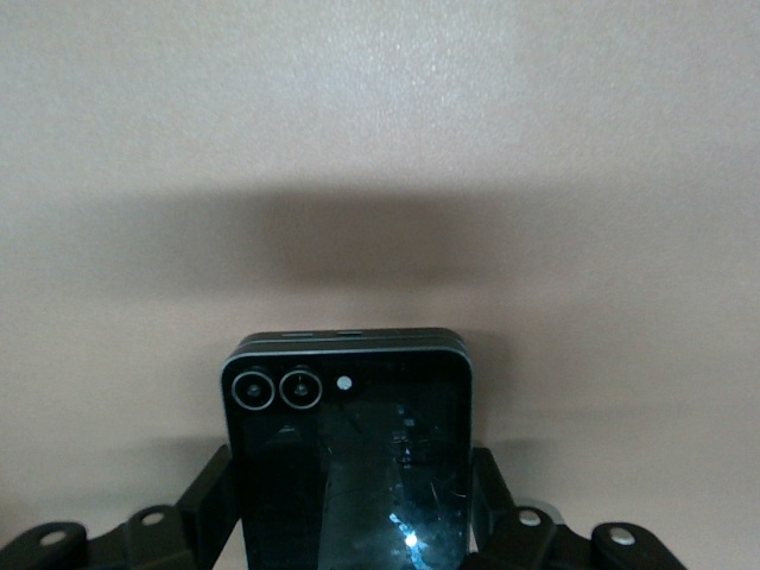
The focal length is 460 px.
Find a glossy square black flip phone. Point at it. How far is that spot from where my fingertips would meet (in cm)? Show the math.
Where the fingertips would meet: at (354, 464), depth ≈ 16.4 cm
Glossy square black flip phone: at (349, 422), depth ≈ 13.2 cm
Forward = object depth - fingertip depth = 13.2 - 16.4 = -3.2 cm
Right of the fingertips ≈ 0.1 cm
Down from the fingertips ≈ -2.4 cm
Straight-line distance = √(forward² + right² + down²) = √((-3.2)² + 0.1² + (-2.4)²) = 4.0 cm
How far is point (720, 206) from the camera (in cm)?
13.0
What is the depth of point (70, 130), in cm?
12.1
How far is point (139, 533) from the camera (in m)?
0.104
